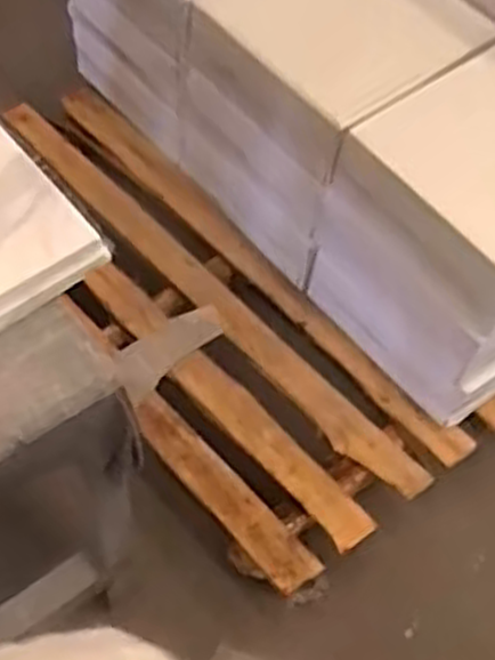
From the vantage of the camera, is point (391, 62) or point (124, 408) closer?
point (124, 408)

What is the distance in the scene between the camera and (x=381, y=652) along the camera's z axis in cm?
127.6

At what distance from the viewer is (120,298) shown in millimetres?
1454

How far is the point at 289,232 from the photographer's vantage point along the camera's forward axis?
150.7 cm

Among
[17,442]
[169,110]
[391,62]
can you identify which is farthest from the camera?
[169,110]

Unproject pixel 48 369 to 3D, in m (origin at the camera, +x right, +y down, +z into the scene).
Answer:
(-0.179, 0.035, 0.805)

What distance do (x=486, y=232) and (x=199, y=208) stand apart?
1.915 ft

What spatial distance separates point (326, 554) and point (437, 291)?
0.41m

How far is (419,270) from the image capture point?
4.356 feet

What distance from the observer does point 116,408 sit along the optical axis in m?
0.82

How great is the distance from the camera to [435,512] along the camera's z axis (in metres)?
1.37

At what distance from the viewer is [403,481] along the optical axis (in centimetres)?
137.8

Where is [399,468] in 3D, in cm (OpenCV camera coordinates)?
(23.1, 21.3, 138.5)

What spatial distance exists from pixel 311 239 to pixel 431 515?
46.2cm

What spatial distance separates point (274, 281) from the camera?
1.57 meters

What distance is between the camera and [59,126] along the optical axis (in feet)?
5.92

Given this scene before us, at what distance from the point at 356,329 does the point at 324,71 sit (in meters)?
0.38

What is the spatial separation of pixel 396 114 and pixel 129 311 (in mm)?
482

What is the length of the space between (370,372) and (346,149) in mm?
336

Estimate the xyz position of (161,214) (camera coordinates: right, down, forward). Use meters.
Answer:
(-0.162, -0.208, 1.727)

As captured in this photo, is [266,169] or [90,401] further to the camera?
[266,169]

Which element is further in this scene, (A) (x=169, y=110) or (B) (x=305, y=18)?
(A) (x=169, y=110)

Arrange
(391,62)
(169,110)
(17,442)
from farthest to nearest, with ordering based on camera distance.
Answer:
(169,110)
(391,62)
(17,442)
